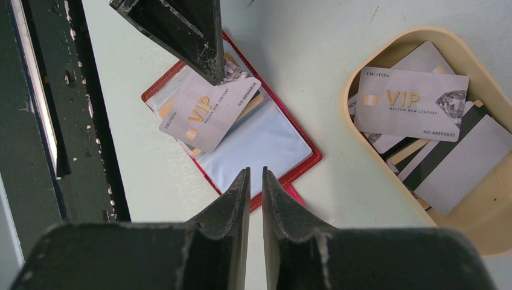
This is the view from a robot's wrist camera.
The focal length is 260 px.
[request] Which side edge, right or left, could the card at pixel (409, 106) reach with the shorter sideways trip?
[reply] right
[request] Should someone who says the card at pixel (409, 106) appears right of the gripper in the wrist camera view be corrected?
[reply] no
